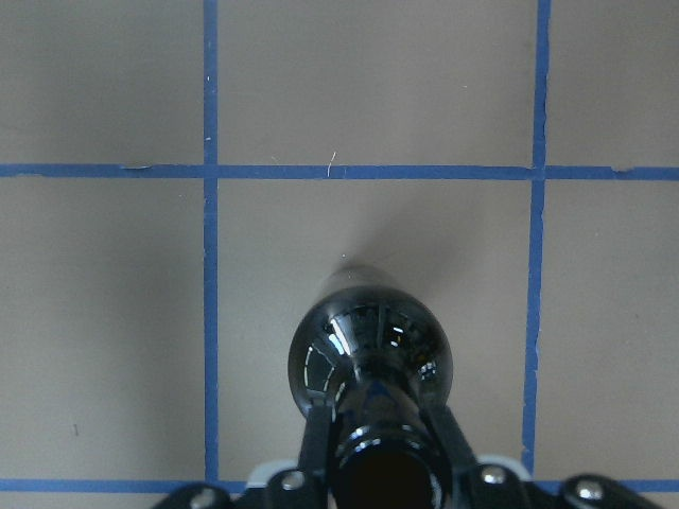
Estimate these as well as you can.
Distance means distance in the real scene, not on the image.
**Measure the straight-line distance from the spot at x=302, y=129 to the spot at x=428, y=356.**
21 cm

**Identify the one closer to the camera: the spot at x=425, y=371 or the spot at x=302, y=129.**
the spot at x=425, y=371

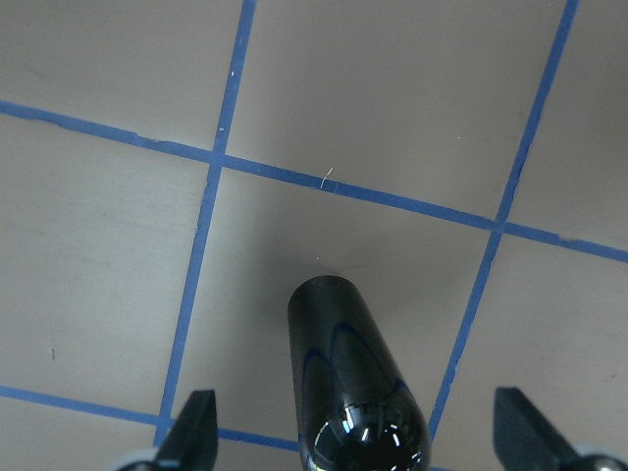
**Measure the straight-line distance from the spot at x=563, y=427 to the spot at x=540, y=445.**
38 cm

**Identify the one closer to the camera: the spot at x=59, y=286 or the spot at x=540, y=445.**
the spot at x=540, y=445

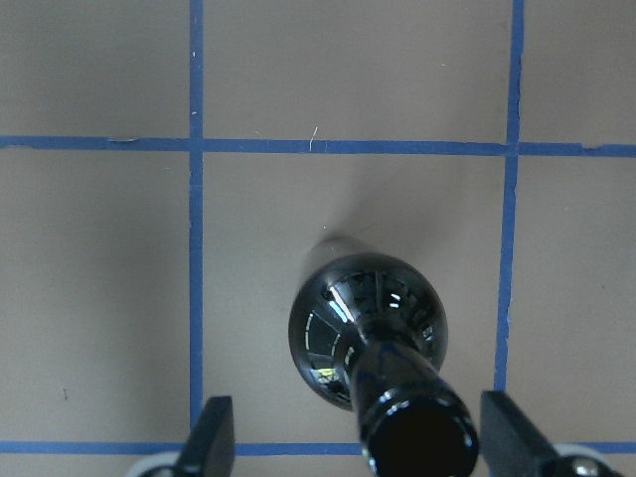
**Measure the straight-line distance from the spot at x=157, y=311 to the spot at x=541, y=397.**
31 cm

